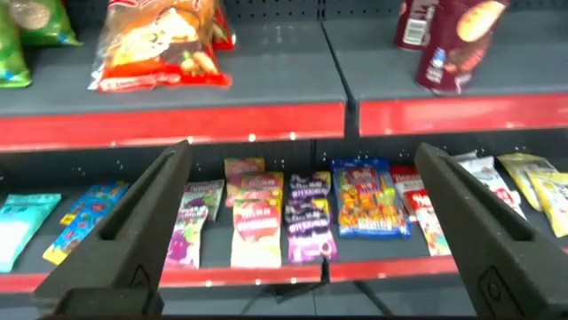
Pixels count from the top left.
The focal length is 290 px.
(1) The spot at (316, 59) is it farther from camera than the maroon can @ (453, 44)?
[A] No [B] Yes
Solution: [B] Yes
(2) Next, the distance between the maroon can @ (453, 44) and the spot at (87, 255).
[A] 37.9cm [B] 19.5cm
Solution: [A] 37.9cm
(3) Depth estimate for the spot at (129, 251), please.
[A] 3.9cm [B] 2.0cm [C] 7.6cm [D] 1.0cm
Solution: [C] 7.6cm
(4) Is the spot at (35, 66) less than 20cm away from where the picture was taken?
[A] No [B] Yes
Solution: [A] No
